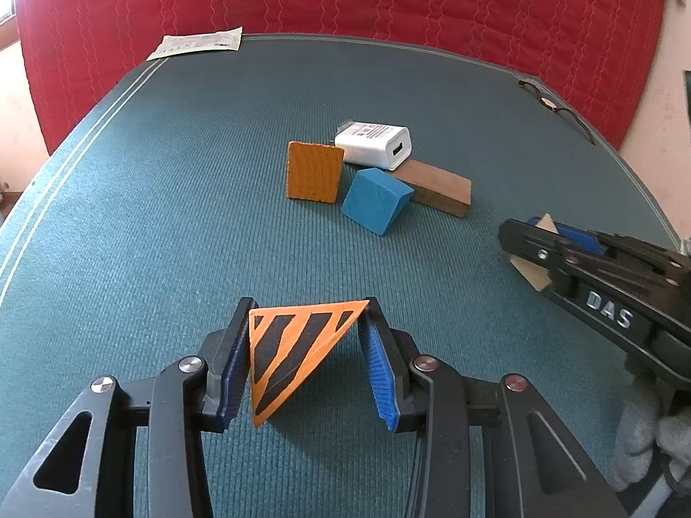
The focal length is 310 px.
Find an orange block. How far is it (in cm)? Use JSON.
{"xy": [313, 165], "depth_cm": 16.6}
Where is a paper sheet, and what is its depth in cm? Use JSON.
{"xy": [174, 45], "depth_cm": 40.2}
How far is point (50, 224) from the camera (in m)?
0.16
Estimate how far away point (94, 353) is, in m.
0.11
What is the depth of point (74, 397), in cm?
9.4
